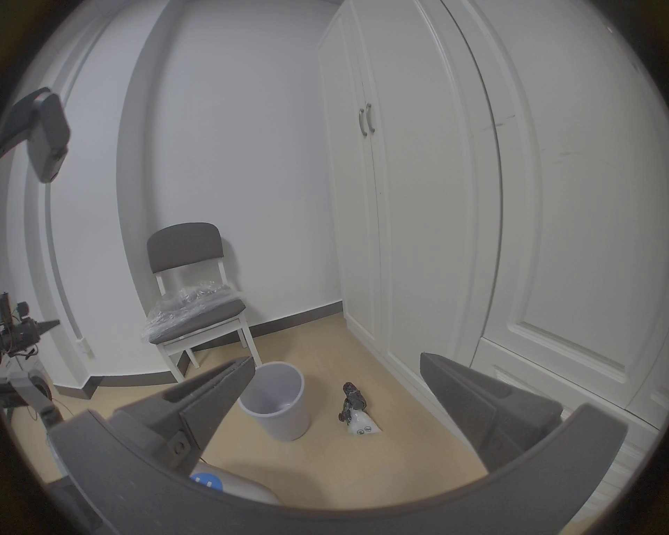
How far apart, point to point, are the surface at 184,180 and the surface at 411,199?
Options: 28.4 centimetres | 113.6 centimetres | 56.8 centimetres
113.6 centimetres
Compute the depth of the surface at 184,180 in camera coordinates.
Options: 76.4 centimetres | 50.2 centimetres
76.4 centimetres
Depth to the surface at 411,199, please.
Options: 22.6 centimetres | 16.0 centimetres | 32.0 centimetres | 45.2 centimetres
45.2 centimetres
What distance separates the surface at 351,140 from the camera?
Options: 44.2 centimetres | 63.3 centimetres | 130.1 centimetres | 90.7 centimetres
63.3 centimetres
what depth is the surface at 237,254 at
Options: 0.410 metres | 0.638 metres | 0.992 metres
0.992 metres
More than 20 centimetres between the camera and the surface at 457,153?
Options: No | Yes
Yes
